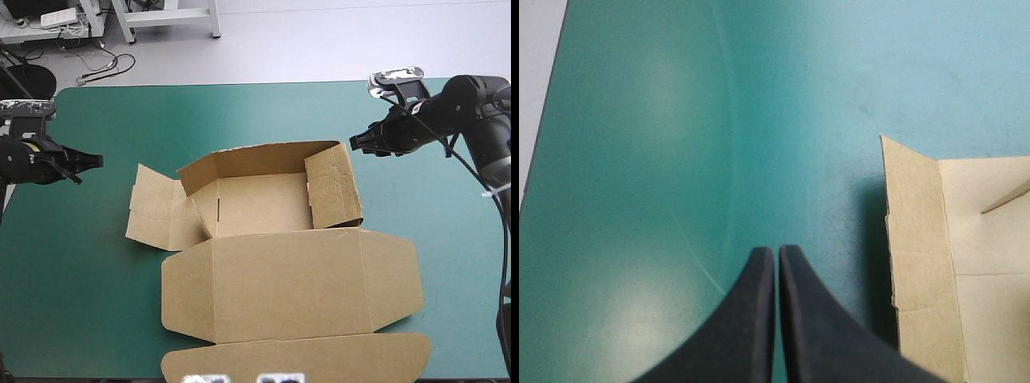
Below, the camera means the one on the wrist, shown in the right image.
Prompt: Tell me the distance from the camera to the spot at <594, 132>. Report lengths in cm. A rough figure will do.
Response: 40 centimeters

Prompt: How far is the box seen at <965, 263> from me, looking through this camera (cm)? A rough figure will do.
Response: 33 centimeters

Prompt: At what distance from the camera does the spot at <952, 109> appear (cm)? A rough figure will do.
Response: 37 centimeters

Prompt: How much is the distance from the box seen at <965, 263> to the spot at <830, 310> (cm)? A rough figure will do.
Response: 29 centimeters

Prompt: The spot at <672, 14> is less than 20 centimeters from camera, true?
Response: no

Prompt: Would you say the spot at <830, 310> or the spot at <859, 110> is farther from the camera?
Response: the spot at <859, 110>

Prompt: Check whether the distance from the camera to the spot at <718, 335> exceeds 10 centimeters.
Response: no

